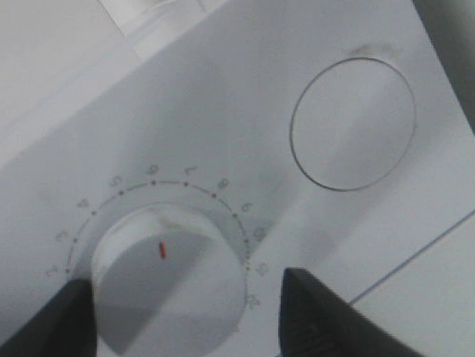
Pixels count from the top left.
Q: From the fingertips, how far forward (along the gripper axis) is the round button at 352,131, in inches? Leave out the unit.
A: 0.8
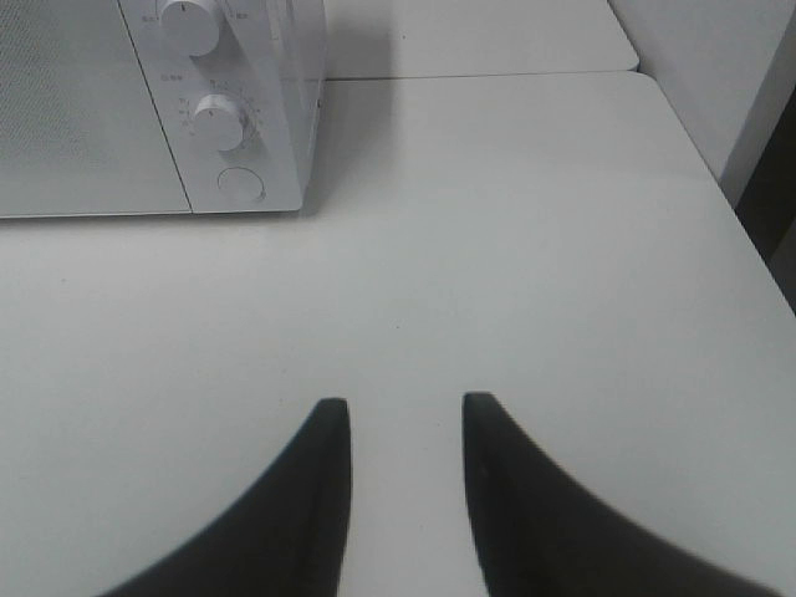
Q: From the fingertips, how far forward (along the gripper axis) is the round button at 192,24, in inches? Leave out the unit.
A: 12.6
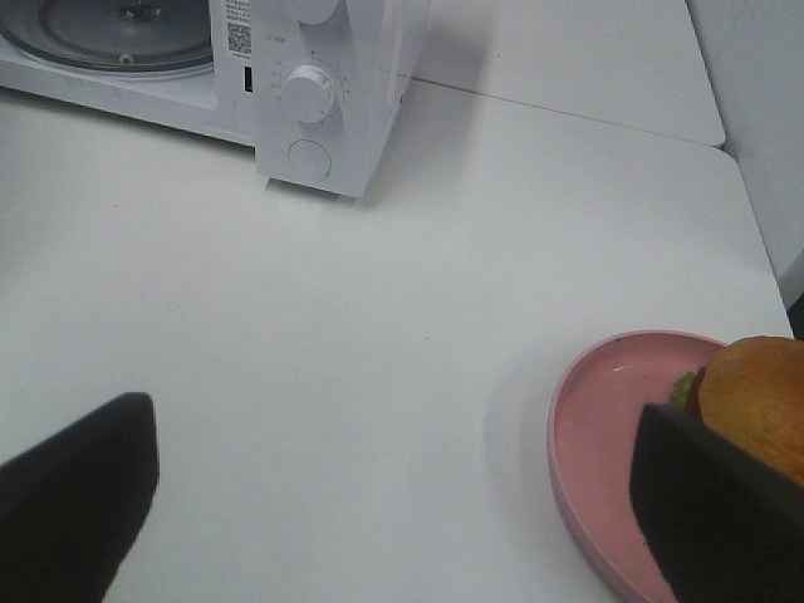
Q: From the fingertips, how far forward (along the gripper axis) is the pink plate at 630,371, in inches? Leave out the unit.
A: 10.1
